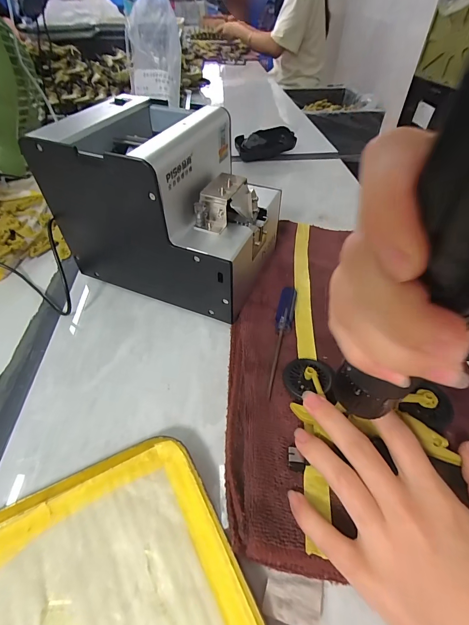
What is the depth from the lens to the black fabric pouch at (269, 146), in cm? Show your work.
Edge pixels: (238, 152), (295, 136)
Real size parallel to the image plane ≈ 11.0 cm
Apparent size = sqrt((295 - 238)^2 + (152 - 136)^2) = 59 px
Focal length ≈ 310 px
Depth = focal length * real size / apparent size = 310 * 11.0 / 59 = 57.8 cm
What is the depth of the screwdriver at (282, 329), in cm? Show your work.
Edge pixels: (289, 286), (270, 399)
Real size parallel to the image plane ≈ 10.1 cm
Apparent size = sqrt((289 - 270)^2 + (399 - 286)^2) = 115 px
Depth = focal length * real size / apparent size = 310 * 10.1 / 115 = 27.2 cm
